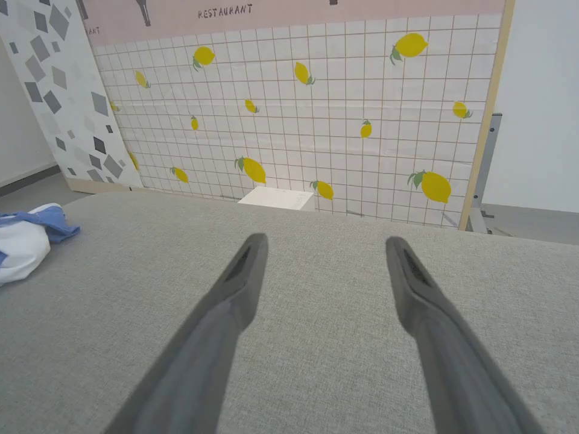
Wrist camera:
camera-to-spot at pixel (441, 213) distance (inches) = 32
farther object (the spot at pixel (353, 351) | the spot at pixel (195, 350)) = spot at pixel (353, 351)
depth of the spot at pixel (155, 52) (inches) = 37
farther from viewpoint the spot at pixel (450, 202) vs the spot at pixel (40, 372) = spot at pixel (450, 202)
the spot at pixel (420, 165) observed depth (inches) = 31
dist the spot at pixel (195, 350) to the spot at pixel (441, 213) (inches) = 35
